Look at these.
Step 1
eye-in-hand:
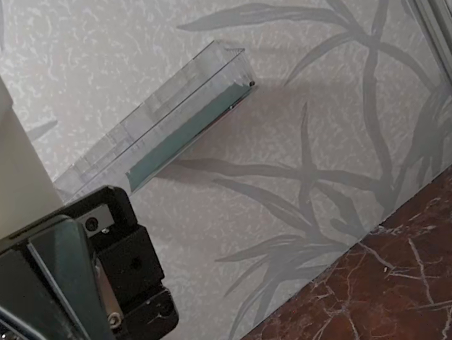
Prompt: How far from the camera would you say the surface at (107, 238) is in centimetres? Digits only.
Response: 18.5

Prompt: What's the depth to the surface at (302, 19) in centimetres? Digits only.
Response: 74.8

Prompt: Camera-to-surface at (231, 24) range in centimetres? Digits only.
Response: 72.0

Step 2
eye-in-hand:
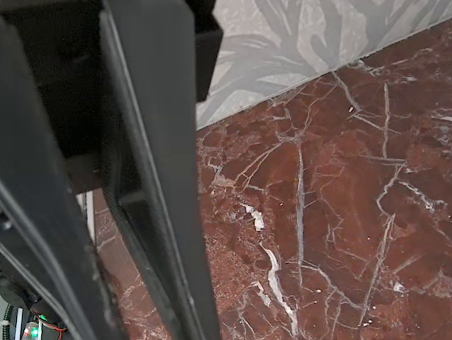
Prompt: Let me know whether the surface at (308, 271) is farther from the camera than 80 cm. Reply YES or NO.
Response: NO

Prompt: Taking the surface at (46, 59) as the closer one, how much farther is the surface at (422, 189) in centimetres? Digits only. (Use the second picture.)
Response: 42.5

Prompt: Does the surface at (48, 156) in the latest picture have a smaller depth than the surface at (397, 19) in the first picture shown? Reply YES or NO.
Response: YES

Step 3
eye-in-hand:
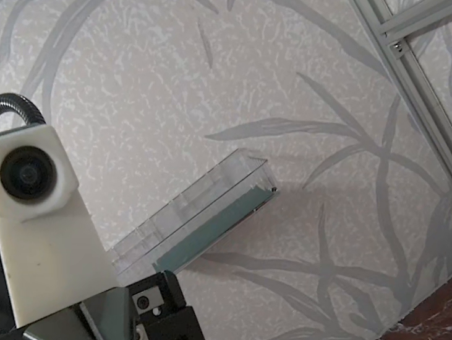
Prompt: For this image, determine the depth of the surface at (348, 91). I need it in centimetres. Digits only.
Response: 80.5

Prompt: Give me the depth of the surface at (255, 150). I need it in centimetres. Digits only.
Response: 76.9

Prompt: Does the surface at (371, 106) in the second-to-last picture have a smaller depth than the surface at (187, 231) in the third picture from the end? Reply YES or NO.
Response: YES

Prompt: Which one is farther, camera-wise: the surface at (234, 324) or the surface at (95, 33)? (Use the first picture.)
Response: surface at (234, 324)

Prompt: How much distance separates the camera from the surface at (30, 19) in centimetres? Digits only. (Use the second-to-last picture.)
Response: 9.3

